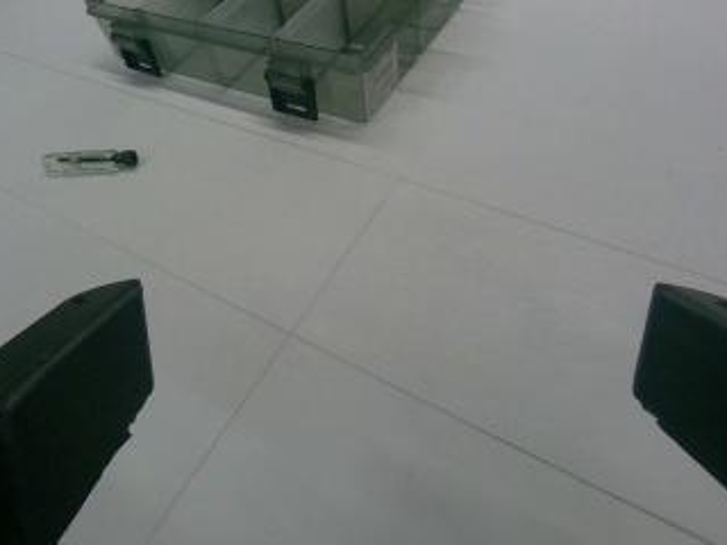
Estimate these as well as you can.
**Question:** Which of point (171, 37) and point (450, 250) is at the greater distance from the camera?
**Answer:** Point (171, 37).

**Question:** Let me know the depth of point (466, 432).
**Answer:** About 170 mm.

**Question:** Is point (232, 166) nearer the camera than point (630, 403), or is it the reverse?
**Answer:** Point (630, 403).

